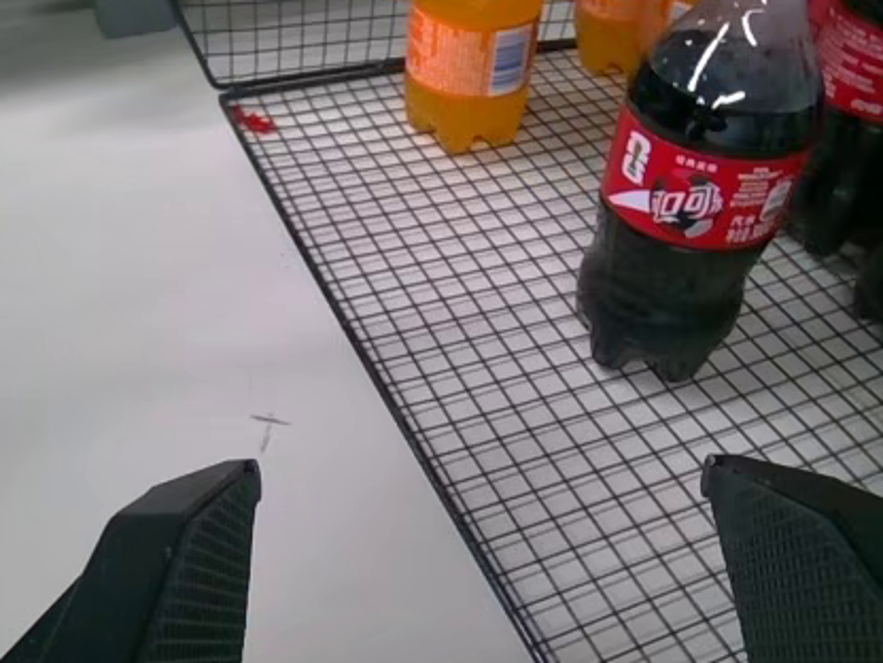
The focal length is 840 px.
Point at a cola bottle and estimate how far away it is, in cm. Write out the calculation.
Pixel: (718, 120)
Edge pixels: (620, 121), (798, 170)
Apparent span = sqrt((798 - 620)**2 + (170 - 121)**2) = 185 px
Physical span ~ 5.7 cm
Depth = focal length * physical span / apparent span = 840 * 5.7 / 185 = 25.9 cm
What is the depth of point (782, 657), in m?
0.083
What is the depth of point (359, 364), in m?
0.314
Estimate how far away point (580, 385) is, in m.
0.314
